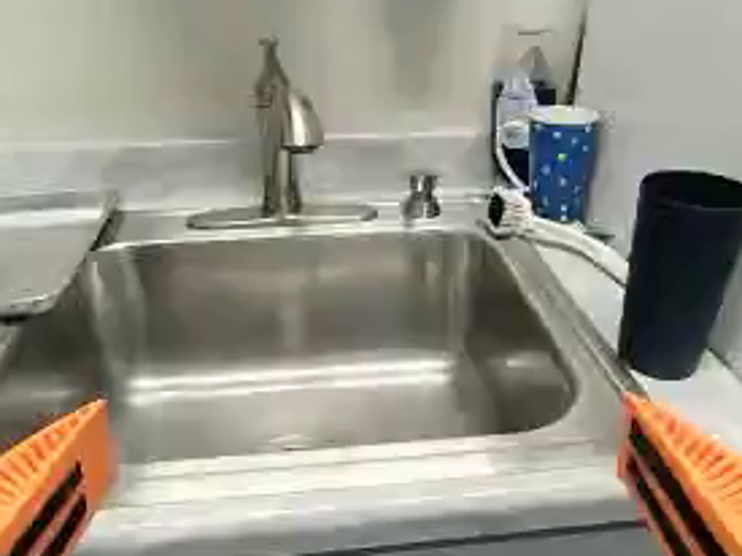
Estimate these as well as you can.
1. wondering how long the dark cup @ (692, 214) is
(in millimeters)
182 millimeters
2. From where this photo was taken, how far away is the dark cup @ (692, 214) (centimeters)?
49.5 centimeters
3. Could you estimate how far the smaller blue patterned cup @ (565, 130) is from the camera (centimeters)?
80.2 centimeters
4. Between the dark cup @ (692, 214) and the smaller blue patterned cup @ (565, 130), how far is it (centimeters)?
33.2 centimeters
